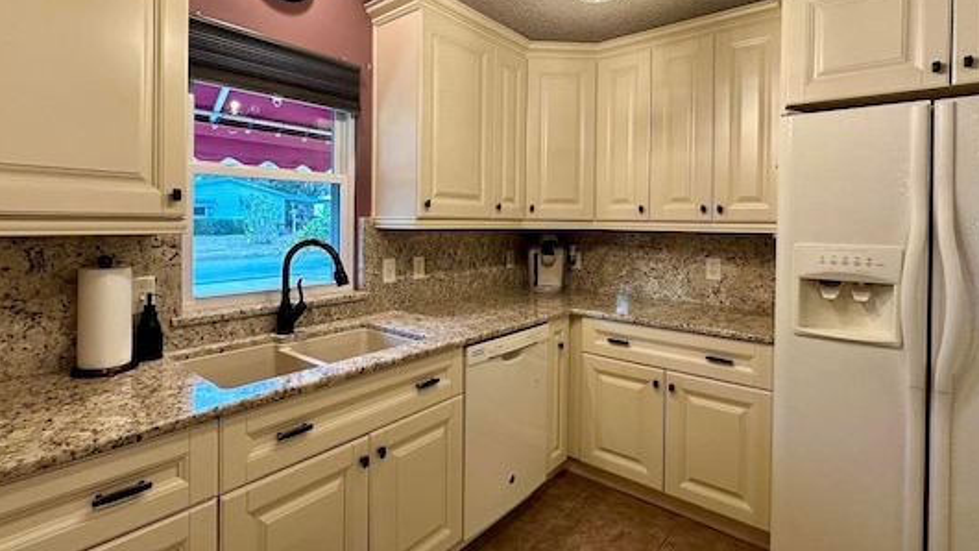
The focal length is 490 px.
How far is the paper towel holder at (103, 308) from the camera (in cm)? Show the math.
Edges: (103, 254), (103, 375)
Real size ~ 35.1 cm
Apparent size = 375 - 254 = 121 px
Depth = focal length * real size / apparent size = 490 * 35.1 / 121 = 142.1 cm
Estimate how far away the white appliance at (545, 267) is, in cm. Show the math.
Edges: (547, 235), (547, 293)
Real size ~ 36.6 cm
Apparent size = 293 - 235 = 58 px
Depth = focal length * real size / apparent size = 490 * 36.6 / 58 = 309.2 cm
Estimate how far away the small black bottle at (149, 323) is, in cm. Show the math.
Edges: (149, 292), (149, 361)
Real size ~ 21.8 cm
Apparent size = 361 - 292 = 69 px
Depth = focal length * real size / apparent size = 490 * 21.8 / 69 = 154.8 cm
